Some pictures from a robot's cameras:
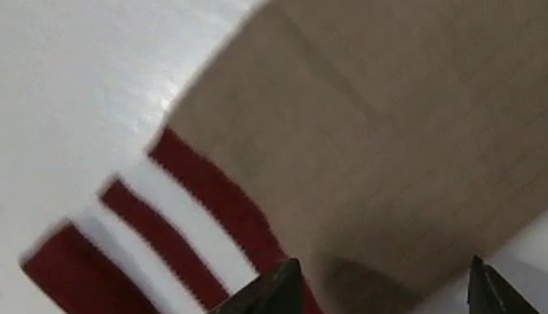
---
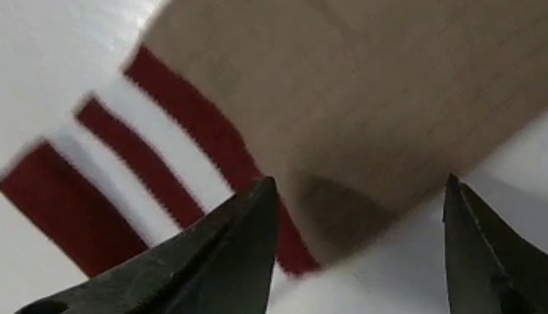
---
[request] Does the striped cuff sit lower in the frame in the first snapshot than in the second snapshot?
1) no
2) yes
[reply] 2
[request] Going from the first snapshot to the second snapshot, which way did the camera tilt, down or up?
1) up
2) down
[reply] 2
